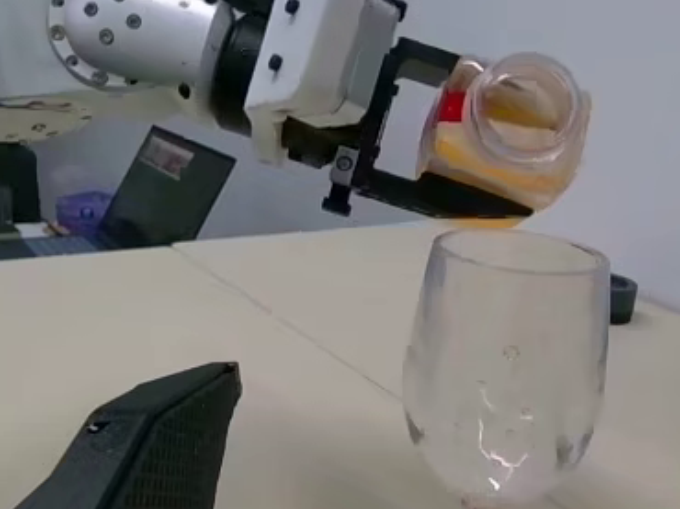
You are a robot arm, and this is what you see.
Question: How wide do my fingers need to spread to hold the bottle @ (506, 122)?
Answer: About 57 millimeters, judging by the image.

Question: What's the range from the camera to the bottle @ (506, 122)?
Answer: Looks like 258 millimeters.

